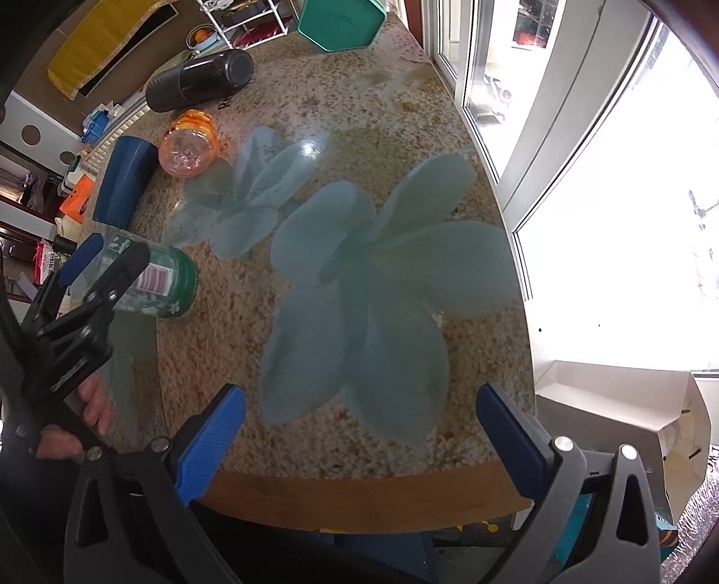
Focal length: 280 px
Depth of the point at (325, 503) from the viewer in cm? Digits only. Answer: 17.4
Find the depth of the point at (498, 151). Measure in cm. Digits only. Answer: 88.2
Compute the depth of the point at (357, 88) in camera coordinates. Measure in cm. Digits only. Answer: 22.3
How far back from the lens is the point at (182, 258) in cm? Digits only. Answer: 19.7
